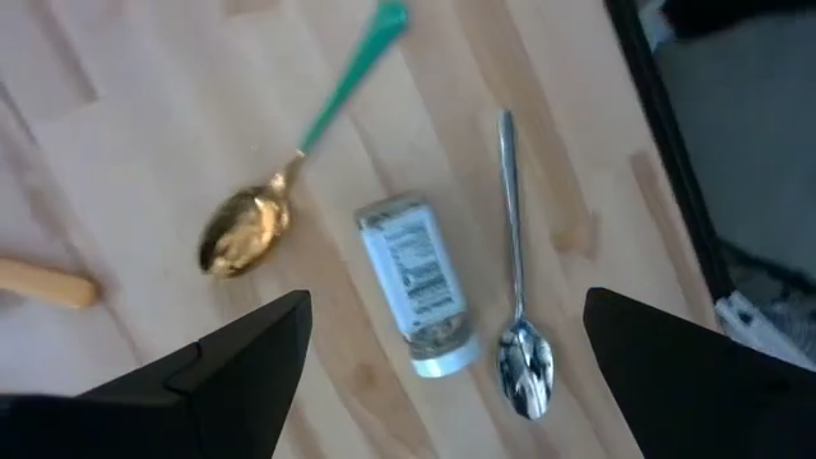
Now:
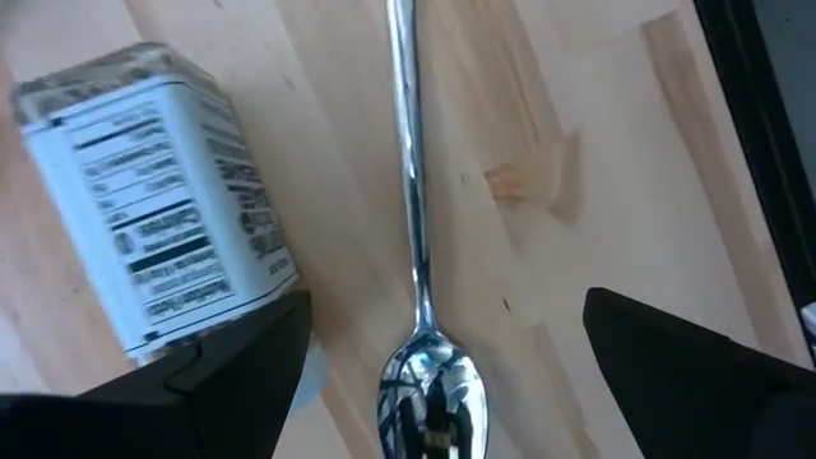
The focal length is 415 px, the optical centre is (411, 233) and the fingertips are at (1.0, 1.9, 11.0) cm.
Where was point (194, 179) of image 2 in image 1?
[437, 251]
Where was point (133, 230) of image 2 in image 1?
[410, 275]
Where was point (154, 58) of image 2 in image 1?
[418, 196]
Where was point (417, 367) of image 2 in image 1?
[521, 337]
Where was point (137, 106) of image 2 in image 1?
[415, 220]
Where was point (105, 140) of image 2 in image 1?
[400, 236]
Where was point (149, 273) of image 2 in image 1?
[417, 294]
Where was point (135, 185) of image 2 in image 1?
[412, 255]
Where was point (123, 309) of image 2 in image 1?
[402, 311]
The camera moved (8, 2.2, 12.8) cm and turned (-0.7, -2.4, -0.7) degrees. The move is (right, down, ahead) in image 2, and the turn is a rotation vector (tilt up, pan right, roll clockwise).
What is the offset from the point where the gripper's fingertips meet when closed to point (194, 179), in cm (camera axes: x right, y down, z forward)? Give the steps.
Match in image 1: (437, 251)
Lens distortion: small
Corrected for the turn = (437, 251) rotated by (0.7, 2.4, 0.7) degrees = (454, 246)
Disparity in x = 454 − 194 = 260 px
Pixels from centre = 454 − 411 = 43 px
Depth = (focal length × move right − pixels from centre × move ahead) / disparity = (415 × 8 − 43 × 12.8) / 260 = (3320 − 550.4) / 260 = 2769.6 / 260 = 10.7 cm
Right of the camera = (x − centre x) × depth / focal length = (194 − 411) × 10.7 / 415 = -5.6 cm
Down from the camera = (y − centre y) × depth / focal length = (179 − 233) × 10.7 / 415 = -1.4 cm
Offset = (right, down, depth) − fingertips = (-5.6, -1.4, 10.7) − (1.0, 1.9, 11.0) = (-6.6, -3.3, -0.3) cm
Between the fingers? no
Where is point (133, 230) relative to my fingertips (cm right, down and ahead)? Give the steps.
Match in image 1: (410, 275)
Lens distortion: small
Corrected for the turn = (410, 275) rotated by (0.7, 2.4, 0.7) degrees = (427, 270)
Disparity in x = 427 − 133 = 294 px
Pixels from centre = 427 − 411 = 16 px
Depth = (focal length × move right − pixels from centre × move ahead) / disparity = (415 × 8 − 16 × 12.8) / 294 = (3320 − 204.8) / 294 = 3115.2 / 294 = 10.6 cm
Right of the camera = (x − centre x) × depth / focal length = (133 − 411) × 10.6 / 415 = -7.1 cm
Down from the camera = (y − centre y) × depth / focal length = (230 − 233) × 10.6 / 415 = -0.1 cm
Offset = (right, down, depth) − fingertips = (-7.1, -0.1, 10.6) − (1.0, 1.9, 11.0) = (-8.1, -2.0, -0.4) cm
Between the fingers? no
